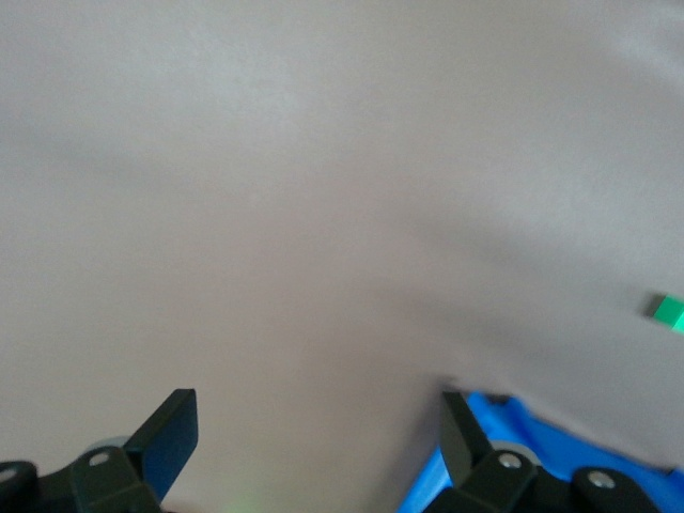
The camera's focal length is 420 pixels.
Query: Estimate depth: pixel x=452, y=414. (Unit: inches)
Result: 5.2
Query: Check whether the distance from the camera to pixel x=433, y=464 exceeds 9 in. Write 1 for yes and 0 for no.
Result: 1
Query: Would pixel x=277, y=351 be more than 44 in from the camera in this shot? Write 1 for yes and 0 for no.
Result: 0
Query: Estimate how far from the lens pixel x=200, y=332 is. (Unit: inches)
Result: 22.4
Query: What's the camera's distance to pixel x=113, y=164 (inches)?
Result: 20.4
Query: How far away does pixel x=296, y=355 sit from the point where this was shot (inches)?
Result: 22.4
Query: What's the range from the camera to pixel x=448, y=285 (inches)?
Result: 21.0
